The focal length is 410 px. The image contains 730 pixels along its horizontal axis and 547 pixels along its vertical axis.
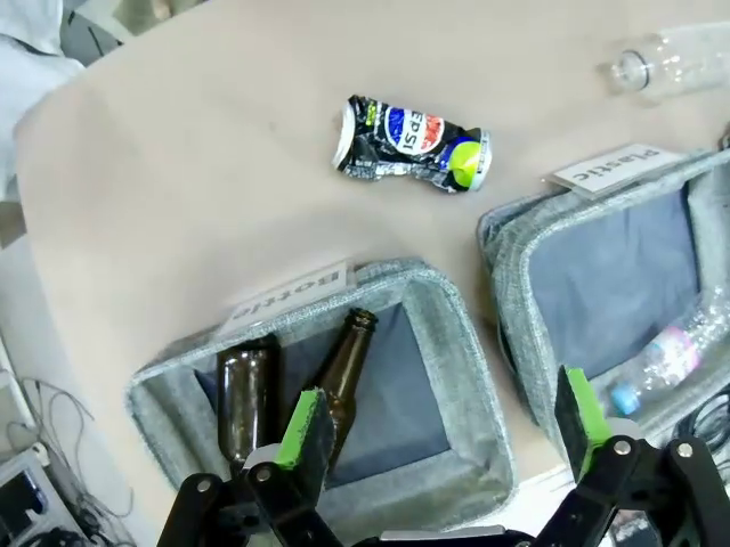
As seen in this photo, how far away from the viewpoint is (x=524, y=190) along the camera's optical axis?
14.23 inches

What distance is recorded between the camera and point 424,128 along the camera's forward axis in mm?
315

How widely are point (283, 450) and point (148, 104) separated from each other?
384 millimetres

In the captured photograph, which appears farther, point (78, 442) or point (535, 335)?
point (78, 442)

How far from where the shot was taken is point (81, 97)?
1.141ft

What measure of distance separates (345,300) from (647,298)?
326 mm

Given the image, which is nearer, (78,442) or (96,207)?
(96,207)

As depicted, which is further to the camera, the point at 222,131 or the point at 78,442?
the point at 78,442

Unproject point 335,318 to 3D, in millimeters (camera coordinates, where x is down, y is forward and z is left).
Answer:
(34, 361, 26)

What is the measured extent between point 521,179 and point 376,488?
0.330 meters

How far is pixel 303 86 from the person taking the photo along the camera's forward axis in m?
0.351

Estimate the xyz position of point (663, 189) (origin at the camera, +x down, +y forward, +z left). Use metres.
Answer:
(-0.073, 0.268, -0.241)

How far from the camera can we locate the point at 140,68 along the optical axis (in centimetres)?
34.6

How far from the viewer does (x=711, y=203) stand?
32.0 centimetres

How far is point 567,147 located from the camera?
0.357 m

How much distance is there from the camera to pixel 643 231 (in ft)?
1.187

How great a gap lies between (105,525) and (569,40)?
212.4 cm

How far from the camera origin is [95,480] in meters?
1.291

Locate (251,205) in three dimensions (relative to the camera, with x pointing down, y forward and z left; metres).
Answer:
(-0.067, 0.362, 0.103)

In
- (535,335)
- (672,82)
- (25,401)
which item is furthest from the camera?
(25,401)

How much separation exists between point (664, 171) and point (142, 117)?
48.7cm

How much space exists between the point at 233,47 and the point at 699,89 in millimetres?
539

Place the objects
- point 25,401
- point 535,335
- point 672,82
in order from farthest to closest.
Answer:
1. point 25,401
2. point 672,82
3. point 535,335
